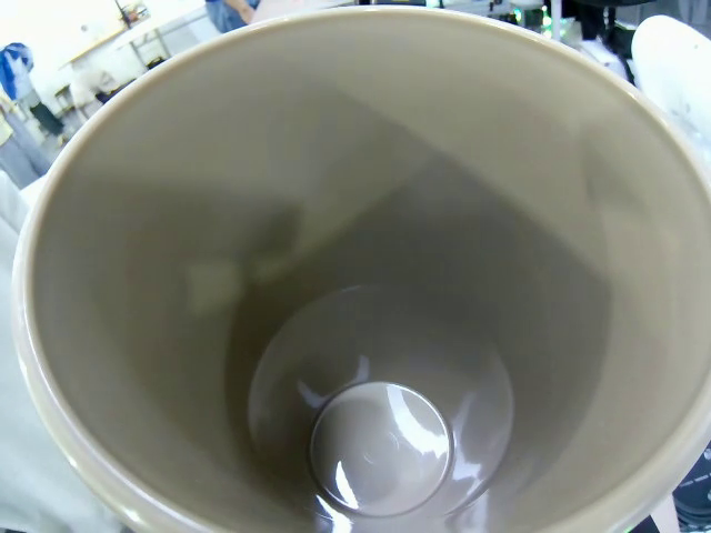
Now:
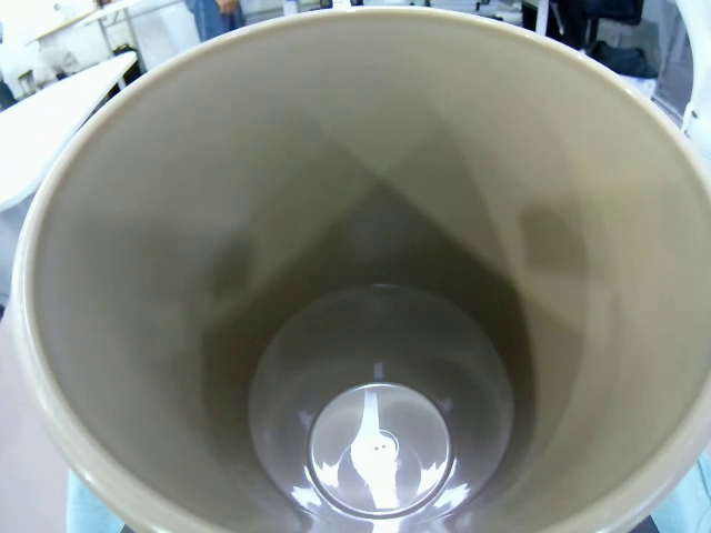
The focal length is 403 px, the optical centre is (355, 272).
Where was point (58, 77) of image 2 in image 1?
[97, 97]
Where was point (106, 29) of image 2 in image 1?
[138, 49]
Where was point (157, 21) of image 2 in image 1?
[187, 34]
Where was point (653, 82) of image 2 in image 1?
hidden
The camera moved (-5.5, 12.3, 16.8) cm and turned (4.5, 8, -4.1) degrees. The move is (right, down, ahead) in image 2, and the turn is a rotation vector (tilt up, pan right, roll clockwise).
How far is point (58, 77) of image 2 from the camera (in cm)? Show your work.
Same point in image 1: (97, 97)
Lens distortion: too large to triangulate
Estimated depth ≈ 240.1 cm
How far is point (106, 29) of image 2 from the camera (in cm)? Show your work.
Same point in image 1: (138, 49)
Lens distortion: too large to triangulate
Estimated depth ≈ 222.9 cm
